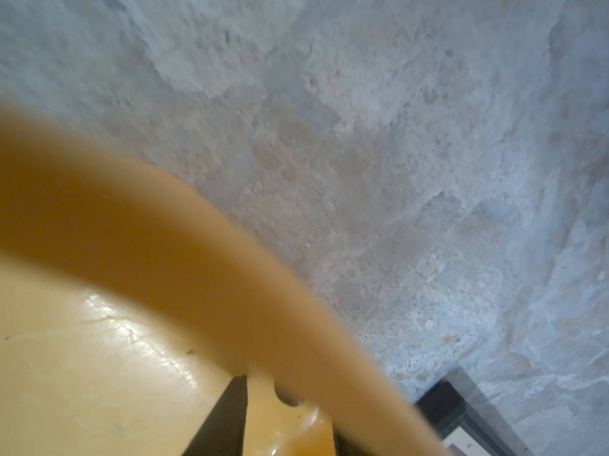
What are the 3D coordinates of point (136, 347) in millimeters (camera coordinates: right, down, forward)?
(-54, 36, 77)

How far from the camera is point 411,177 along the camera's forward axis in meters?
0.096

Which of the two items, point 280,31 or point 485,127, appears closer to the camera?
point 280,31

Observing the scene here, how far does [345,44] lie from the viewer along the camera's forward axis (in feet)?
0.245

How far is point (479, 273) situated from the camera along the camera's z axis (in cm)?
12.5

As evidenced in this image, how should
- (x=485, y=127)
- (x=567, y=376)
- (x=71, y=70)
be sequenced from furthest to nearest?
(x=567, y=376) → (x=485, y=127) → (x=71, y=70)

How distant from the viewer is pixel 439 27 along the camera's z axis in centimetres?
8.2

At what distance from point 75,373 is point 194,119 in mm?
81

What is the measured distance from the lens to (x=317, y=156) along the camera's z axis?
3.22 inches

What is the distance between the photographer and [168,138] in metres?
0.067

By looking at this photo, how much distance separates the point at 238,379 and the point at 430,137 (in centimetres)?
10.3

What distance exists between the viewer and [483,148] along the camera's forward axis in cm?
10.2

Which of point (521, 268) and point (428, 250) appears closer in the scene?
point (428, 250)

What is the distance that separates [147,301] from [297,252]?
0.050 meters

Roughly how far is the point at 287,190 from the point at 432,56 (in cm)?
5.9

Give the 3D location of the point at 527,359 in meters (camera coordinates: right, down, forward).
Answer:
(0.143, 0.080, 0.168)

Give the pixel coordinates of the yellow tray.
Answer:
(135, 221)

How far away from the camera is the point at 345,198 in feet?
0.294
